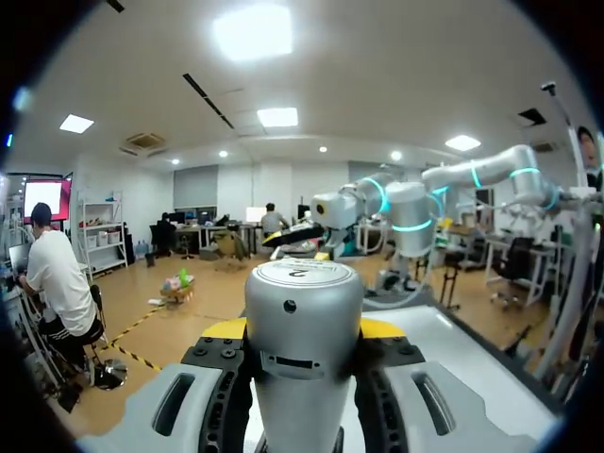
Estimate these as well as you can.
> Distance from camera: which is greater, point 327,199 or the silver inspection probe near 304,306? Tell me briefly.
Point 327,199 is more distant.
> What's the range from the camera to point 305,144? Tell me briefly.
It's 3.93 m away.
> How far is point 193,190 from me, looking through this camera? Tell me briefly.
4.62 m, roughly.
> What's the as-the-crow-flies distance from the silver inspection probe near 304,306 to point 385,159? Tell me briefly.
Just about 5.38 m.
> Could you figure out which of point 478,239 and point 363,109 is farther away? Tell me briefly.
It's point 478,239.
